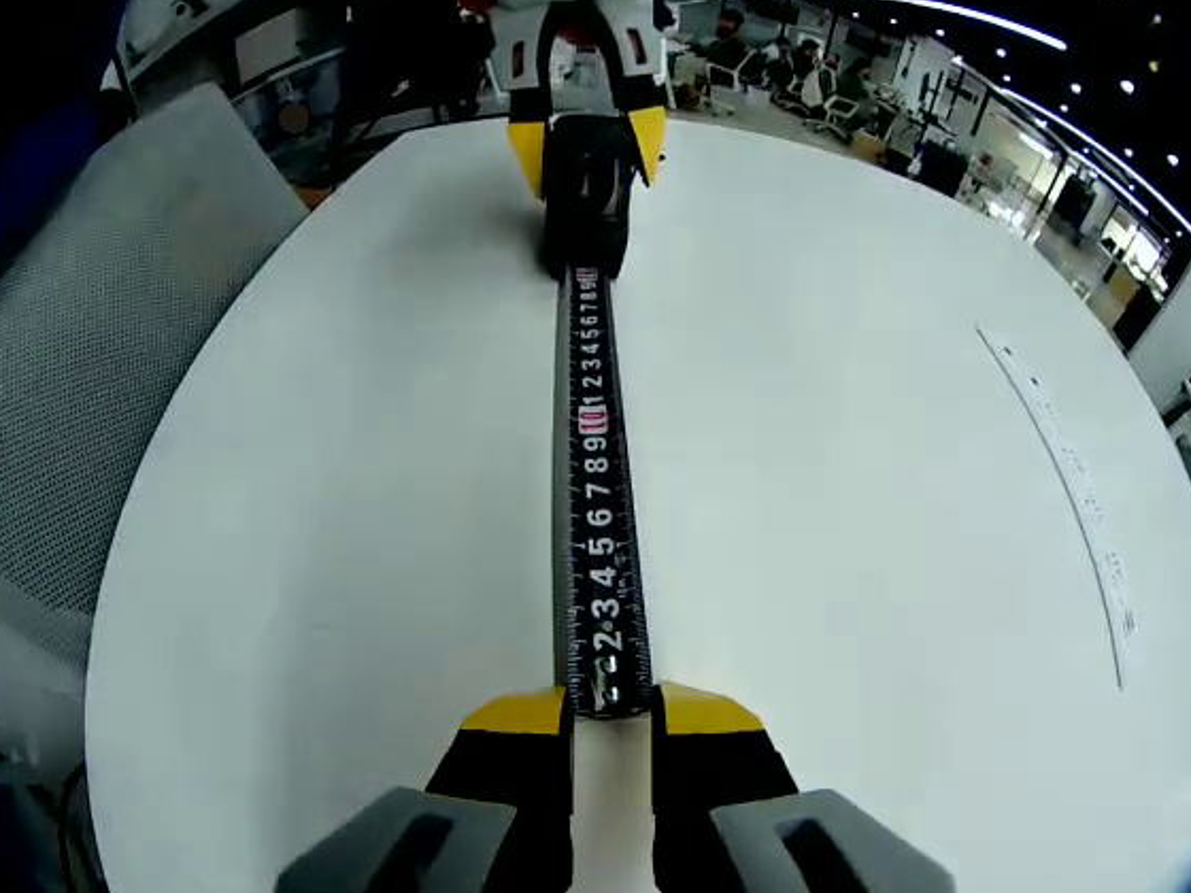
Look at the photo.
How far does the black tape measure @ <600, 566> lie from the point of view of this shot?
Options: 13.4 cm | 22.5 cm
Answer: 13.4 cm
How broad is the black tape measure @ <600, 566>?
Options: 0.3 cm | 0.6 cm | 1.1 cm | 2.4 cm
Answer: 2.4 cm
